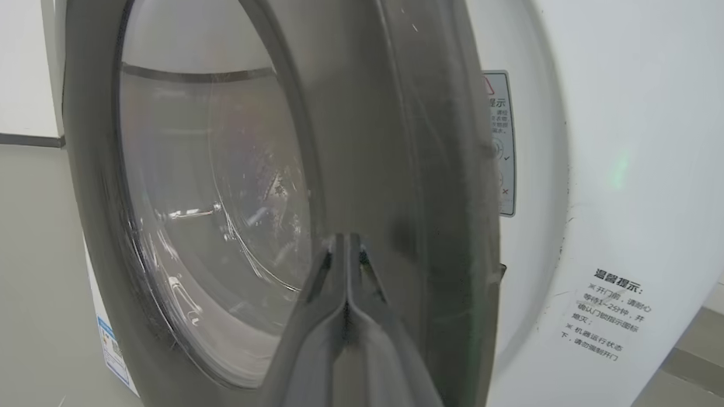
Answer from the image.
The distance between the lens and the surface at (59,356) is 24.5 inches.
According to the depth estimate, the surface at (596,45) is 6.6 inches from the camera.
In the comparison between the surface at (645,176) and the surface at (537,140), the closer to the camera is the surface at (645,176).
